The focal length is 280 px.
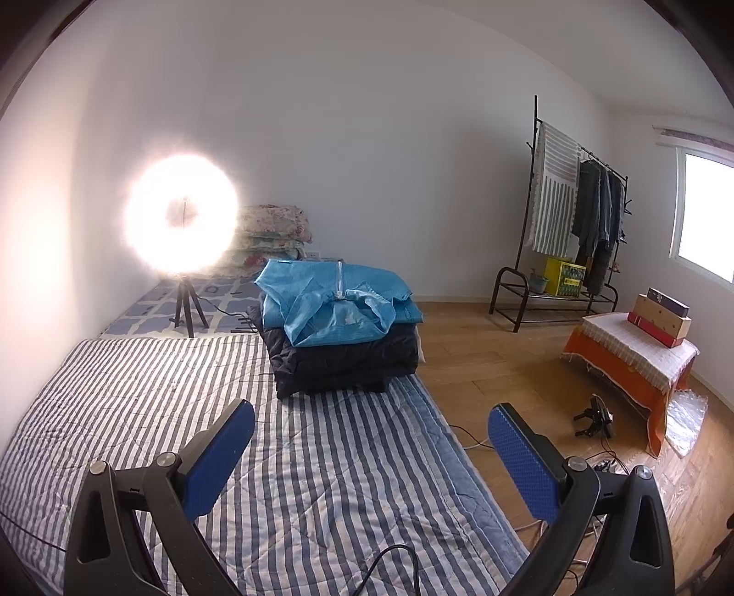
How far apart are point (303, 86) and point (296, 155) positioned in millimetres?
475

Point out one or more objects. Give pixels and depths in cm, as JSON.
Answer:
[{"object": "wooden floor", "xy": [505, 362], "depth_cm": 135.1}, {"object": "dark quilted jacket", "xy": [349, 362], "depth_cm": 51.7}, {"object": "clothes rack", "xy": [529, 191], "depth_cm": 152.1}, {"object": "light blue garment", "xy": [340, 303], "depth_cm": 56.0}]

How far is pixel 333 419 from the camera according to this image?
1.679 feet

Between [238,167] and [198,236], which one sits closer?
[198,236]

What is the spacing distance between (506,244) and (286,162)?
5.569 feet

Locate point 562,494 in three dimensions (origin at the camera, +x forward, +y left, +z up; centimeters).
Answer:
(5.3, -5.6, -5.2)

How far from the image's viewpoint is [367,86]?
4.308ft

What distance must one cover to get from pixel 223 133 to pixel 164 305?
43.58 inches

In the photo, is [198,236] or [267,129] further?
[267,129]

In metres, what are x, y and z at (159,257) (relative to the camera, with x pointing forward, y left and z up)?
(0.641, 0.611, 0.169)

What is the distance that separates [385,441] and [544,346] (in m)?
1.57

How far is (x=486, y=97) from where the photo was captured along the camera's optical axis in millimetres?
1438

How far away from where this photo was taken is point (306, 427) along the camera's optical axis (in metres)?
0.48

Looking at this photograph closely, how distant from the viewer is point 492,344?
1.53m

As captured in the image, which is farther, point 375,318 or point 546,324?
point 546,324

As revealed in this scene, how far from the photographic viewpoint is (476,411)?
1.01 metres

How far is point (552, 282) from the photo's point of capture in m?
1.80

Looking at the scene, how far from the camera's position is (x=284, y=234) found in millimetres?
1195
